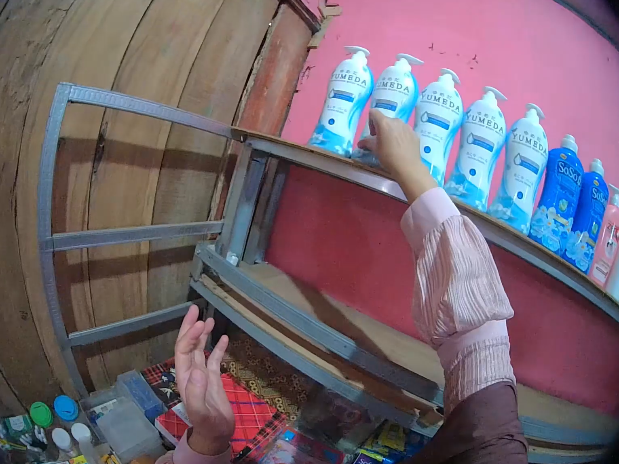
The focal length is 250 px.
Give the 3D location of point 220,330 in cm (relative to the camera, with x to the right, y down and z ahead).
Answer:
(-29.8, 33.4, 75.2)

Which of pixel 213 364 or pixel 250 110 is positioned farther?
pixel 250 110

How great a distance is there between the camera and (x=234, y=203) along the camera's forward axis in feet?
2.016

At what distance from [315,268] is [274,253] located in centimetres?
16.3

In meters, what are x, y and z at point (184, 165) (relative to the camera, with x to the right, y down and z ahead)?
(-0.318, -0.172, 0.559)

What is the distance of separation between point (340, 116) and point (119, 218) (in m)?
0.525

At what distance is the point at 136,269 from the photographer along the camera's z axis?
1.726 feet

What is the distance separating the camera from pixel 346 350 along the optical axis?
37.1 cm

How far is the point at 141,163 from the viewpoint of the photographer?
443mm

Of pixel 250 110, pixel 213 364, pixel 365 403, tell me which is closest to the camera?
pixel 213 364

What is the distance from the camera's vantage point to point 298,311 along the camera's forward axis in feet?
1.361

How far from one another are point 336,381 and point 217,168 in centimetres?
61.1

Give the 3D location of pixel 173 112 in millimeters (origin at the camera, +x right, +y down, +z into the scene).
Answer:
(-258, -231, 383)

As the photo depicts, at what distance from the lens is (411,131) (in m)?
0.330

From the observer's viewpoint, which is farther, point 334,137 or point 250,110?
point 250,110

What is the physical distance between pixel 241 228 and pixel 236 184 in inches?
5.19

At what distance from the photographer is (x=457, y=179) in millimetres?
376

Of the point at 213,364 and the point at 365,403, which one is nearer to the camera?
the point at 213,364

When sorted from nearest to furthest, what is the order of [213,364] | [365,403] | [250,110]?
[213,364] < [365,403] < [250,110]

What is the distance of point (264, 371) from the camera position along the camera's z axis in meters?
0.655

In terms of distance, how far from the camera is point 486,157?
0.337 meters

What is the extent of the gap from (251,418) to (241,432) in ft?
0.189

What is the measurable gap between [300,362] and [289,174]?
1.806 ft
